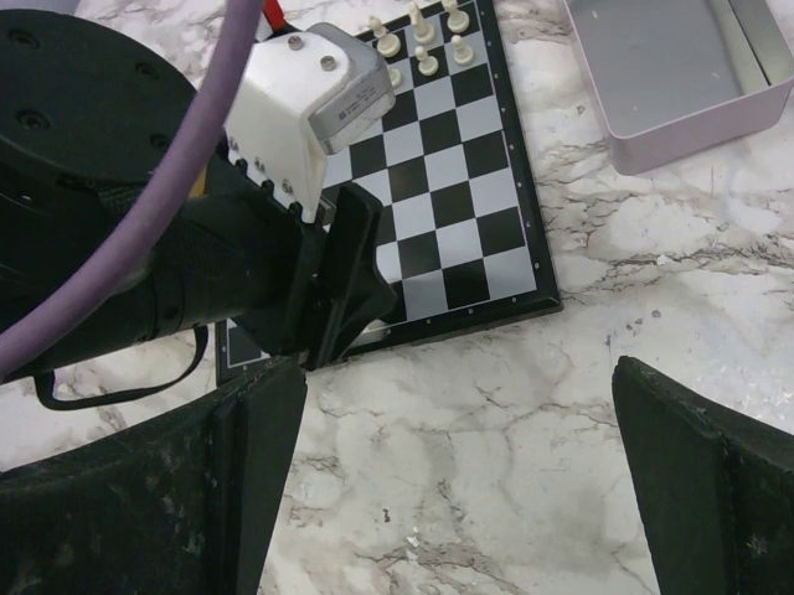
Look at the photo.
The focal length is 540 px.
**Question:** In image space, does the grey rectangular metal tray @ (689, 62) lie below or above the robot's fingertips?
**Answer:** above

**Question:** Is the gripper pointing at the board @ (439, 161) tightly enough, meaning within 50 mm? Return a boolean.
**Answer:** false

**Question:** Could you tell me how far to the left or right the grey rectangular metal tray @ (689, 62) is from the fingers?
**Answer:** 161 mm right

